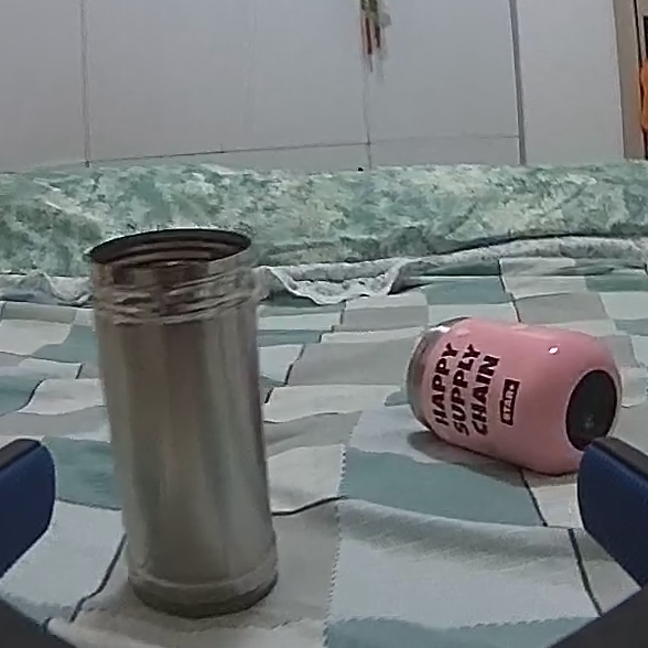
Side to side, the width of the pink cup at (520,393) is about 7.5 cm.
